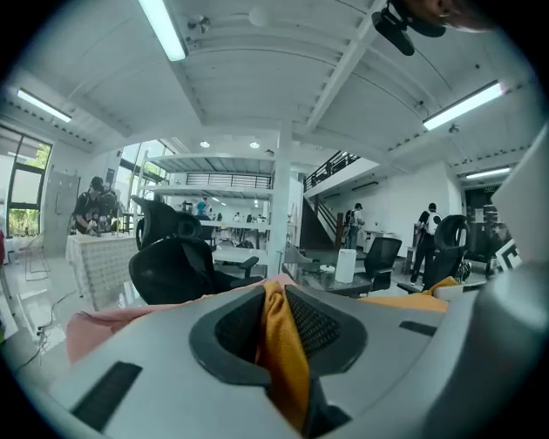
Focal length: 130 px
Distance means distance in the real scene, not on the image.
A straight line from the spot at pixel (358, 134) to the spot at pixel (288, 271) would be 2.7 m long.
A straight line from the spot at pixel (355, 278) to the spot at pixel (281, 201) would be 1.4 m long.
A straight line from the spot at pixel (260, 165) to the spot at pixel (188, 213) would be 1.3 m long.
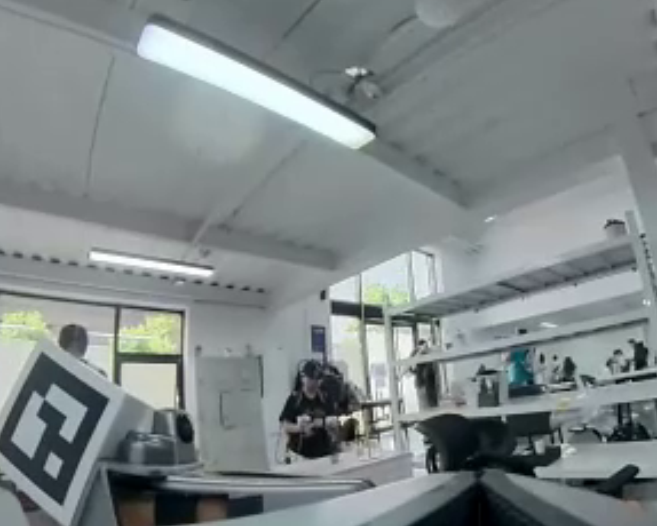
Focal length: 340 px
A straight line from the spot at pixel (278, 131) to the spot at pixel (317, 10) would be 0.9 m long.
A straight line from the spot at pixel (262, 101) to the spot at pixel (328, 200) would be 1.5 m long.
A straight line from the spot at pixel (211, 113) to the spot at pixel (426, 136) would be 1.4 m long.
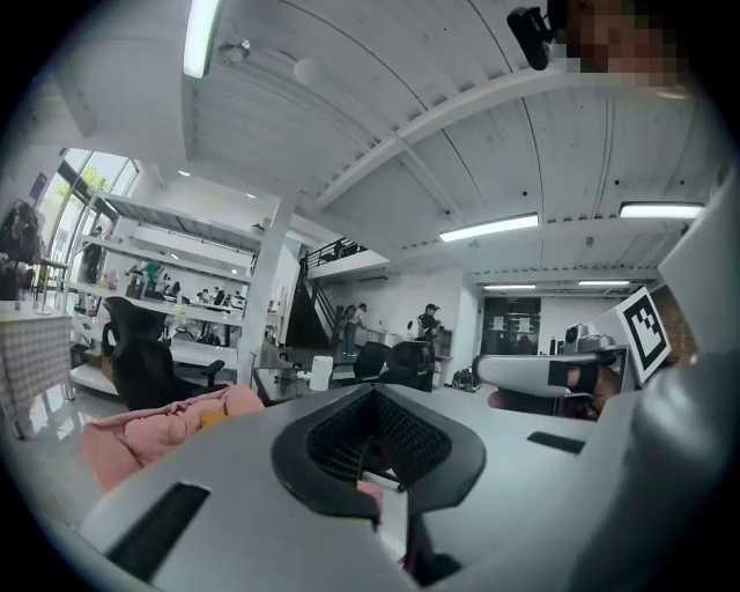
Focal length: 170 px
A straight line from the spot at pixel (278, 372) to the spot at pixel (367, 322) would be 4.2 m long.
A straight line from the spot at pixel (397, 184) to the spot at pixel (421, 290) would be 3.0 m long.
A straight line from the spot at pixel (380, 207) to the spot at pixel (463, 209) would be 1.1 m long.
